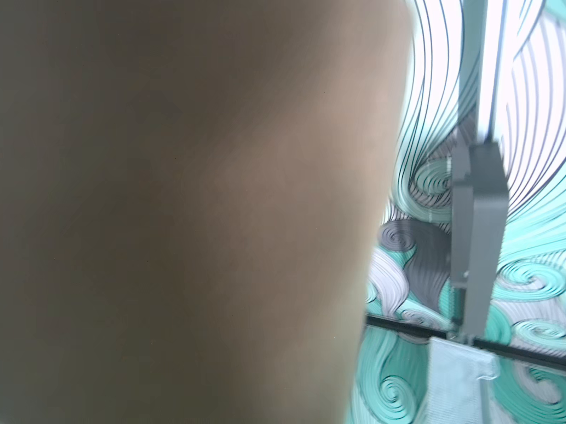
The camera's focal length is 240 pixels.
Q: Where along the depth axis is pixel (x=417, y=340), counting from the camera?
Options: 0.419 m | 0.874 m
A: 0.874 m
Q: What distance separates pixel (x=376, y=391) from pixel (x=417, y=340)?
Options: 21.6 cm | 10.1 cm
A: 21.6 cm
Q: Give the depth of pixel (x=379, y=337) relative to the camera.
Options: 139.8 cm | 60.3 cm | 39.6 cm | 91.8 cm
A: 91.8 cm
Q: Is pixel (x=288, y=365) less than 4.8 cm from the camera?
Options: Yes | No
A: No
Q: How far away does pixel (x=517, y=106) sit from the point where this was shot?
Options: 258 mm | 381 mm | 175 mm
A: 381 mm
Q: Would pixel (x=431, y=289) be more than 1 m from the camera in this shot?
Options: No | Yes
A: No
